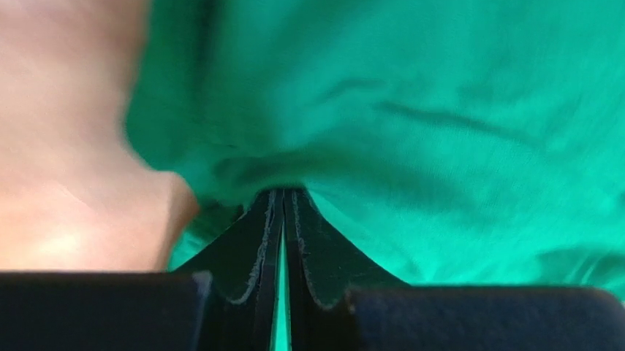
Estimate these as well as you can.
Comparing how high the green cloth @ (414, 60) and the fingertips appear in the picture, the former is higher.
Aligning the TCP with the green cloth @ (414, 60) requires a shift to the right.
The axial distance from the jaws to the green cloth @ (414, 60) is 2.5 centimeters.
